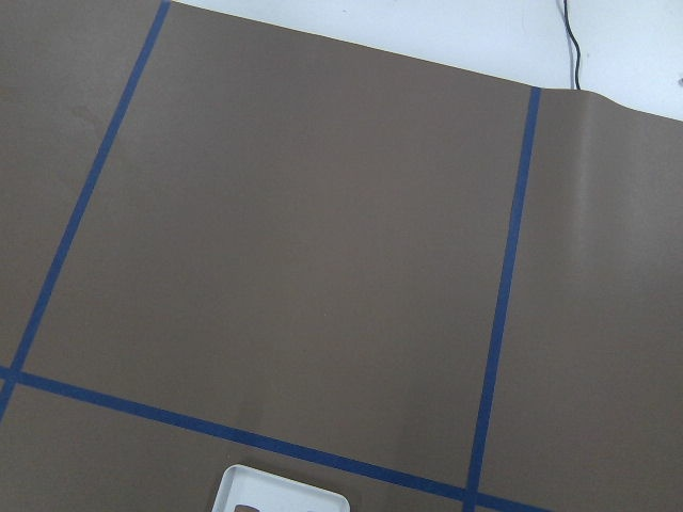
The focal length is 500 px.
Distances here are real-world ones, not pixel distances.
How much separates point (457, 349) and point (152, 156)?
0.340m

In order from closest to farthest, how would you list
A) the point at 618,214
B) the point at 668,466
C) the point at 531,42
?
the point at 668,466, the point at 618,214, the point at 531,42

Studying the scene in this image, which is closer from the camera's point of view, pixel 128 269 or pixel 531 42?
pixel 128 269

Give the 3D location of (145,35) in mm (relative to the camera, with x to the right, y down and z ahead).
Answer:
(-204, -232, 515)

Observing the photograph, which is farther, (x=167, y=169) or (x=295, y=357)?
(x=167, y=169)

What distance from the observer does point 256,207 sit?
470 mm

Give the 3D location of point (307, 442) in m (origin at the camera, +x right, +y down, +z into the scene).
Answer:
(-0.029, 0.154, 0.417)

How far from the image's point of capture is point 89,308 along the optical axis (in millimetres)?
441

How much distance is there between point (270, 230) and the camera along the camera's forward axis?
0.464 metres

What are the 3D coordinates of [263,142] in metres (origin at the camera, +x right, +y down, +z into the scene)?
(-0.077, -0.115, 0.487)

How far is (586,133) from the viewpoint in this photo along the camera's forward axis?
1.634ft

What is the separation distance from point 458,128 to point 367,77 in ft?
0.350

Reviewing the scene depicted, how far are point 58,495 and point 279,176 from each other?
1.084 feet

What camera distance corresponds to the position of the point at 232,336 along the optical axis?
438mm

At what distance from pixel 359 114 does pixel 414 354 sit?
24.2 centimetres

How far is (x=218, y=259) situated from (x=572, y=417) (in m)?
0.341

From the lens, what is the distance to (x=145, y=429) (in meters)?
0.416

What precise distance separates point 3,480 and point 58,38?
0.425 meters

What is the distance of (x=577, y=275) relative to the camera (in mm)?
460

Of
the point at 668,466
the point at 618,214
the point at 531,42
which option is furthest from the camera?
the point at 531,42

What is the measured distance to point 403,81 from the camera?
509 millimetres

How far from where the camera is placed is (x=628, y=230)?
0.472 meters
